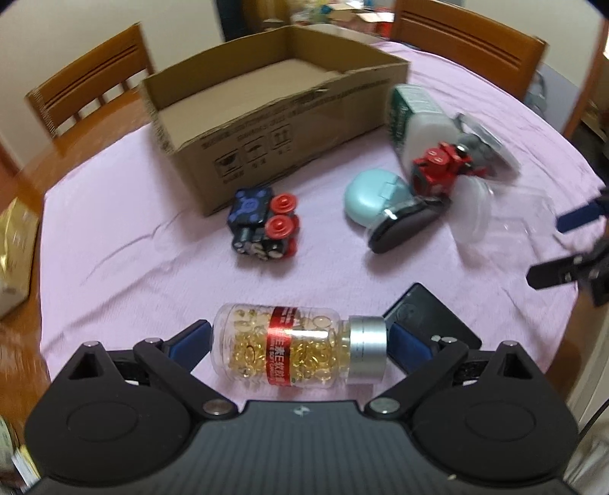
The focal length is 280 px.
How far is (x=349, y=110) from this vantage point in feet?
0.773

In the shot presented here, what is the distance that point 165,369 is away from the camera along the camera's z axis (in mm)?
74

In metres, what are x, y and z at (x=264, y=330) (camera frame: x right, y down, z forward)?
(-0.017, 0.034, 0.128)

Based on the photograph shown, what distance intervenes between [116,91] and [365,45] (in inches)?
29.22

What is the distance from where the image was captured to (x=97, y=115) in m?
0.417

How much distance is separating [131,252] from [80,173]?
22.1 centimetres

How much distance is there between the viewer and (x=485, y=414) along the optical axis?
48 mm

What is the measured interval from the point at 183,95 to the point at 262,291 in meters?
0.331

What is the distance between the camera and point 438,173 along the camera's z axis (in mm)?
193

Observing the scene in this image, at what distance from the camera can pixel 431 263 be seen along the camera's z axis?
0.197 meters

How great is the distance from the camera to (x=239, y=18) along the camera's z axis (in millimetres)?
2784

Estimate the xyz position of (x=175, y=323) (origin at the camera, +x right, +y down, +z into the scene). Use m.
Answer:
(-0.091, 0.049, 0.188)

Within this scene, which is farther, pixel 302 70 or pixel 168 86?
pixel 302 70

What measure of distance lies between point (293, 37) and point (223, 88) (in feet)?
0.478

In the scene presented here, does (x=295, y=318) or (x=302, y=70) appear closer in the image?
(x=295, y=318)

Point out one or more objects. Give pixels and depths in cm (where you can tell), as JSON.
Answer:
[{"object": "white bottle", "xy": [414, 118], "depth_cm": 20.1}, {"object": "teal case", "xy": [375, 196], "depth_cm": 20.6}, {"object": "red toy engine", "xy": [441, 167], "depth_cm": 18.8}, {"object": "clear capsule bottle", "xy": [297, 348]}, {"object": "open cardboard box", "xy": [274, 126], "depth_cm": 20.5}, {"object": "gold packet", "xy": [15, 243]}]

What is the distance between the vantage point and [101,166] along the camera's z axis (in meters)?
0.304

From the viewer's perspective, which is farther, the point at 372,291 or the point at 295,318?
the point at 372,291
